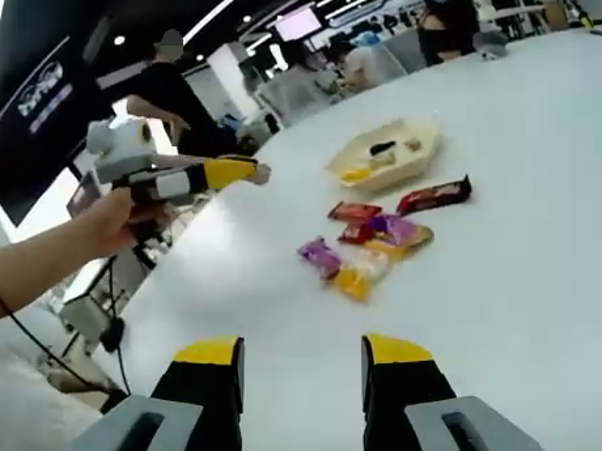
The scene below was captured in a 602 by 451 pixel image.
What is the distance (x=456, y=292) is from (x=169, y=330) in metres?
0.40

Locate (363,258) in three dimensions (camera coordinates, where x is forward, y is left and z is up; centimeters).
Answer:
(27.0, -6.2, -3.3)

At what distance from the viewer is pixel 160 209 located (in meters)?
0.29

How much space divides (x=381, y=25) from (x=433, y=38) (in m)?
5.09

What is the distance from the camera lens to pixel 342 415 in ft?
0.55

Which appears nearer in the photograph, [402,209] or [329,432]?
[329,432]

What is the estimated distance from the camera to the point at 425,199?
0.961ft

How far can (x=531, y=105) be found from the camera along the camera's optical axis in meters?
0.31

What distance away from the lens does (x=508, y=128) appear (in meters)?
0.31

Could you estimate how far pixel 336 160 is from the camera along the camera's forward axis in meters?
0.49

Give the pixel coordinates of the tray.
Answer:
(429, 140)

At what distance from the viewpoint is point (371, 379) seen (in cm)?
7.9

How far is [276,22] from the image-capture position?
2.33 meters

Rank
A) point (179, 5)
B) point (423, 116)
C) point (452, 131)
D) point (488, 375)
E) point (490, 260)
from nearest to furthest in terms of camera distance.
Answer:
point (488, 375) → point (490, 260) → point (452, 131) → point (423, 116) → point (179, 5)

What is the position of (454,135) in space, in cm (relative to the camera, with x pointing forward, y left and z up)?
(38.8, -25.3, 14.5)

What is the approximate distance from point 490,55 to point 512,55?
79 millimetres

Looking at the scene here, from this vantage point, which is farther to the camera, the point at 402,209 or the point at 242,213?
the point at 242,213

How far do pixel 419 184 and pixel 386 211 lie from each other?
6.0cm
